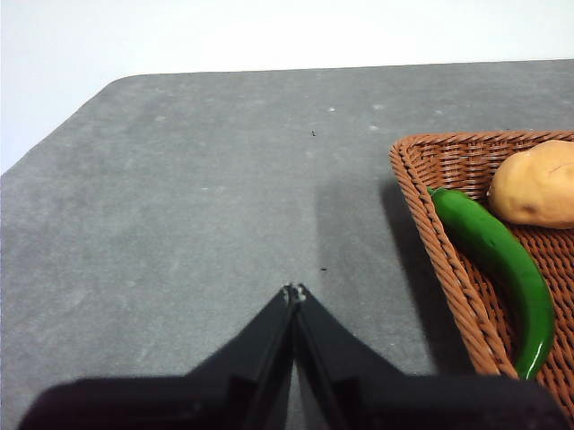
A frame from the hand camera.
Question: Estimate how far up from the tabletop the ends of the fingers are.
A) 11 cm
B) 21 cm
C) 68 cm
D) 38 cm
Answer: A) 11 cm

